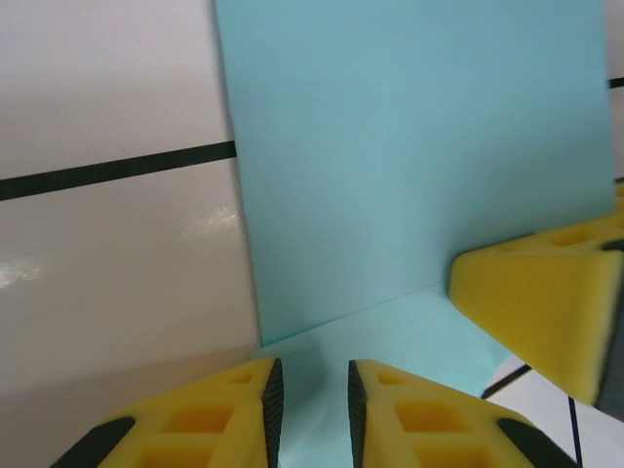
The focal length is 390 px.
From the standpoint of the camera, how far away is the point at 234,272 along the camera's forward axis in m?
0.096

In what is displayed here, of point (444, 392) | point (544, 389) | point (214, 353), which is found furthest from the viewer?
point (544, 389)

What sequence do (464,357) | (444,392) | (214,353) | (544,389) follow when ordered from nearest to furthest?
(444,392) → (214,353) → (464,357) → (544,389)

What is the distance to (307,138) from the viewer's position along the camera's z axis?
10.4 centimetres

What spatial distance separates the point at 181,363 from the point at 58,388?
25 mm

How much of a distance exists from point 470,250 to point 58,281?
0.119m

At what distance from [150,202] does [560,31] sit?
16.5 centimetres

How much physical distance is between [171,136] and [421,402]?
7.7cm

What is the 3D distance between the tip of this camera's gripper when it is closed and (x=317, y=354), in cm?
1.4

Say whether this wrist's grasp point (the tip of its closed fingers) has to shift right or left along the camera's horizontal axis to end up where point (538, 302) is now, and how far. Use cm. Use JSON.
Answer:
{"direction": "right", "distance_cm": 5.1}

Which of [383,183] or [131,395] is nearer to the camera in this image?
[131,395]

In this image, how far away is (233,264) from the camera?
0.316ft

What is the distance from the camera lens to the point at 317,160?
4.15 inches

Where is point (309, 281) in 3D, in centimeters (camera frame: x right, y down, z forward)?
(0.0, 1.2, 10.6)

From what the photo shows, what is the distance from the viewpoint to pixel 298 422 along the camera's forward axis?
10.6cm

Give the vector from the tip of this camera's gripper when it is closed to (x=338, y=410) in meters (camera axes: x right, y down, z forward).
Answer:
(0.007, 0.016, 0.017)

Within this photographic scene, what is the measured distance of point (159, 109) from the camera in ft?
0.285

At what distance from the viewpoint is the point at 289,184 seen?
0.102m

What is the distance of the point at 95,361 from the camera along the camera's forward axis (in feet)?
0.273

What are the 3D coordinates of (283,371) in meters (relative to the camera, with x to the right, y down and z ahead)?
(-0.007, 0.036, 0.103)

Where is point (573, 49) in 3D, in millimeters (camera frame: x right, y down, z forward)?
(106, -75, 154)

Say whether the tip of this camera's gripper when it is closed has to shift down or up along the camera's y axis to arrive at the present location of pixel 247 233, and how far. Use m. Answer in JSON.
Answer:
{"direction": "up", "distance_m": 0.035}

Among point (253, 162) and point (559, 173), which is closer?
point (253, 162)

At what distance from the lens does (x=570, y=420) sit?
163mm

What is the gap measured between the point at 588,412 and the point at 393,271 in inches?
5.08

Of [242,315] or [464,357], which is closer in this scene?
[242,315]
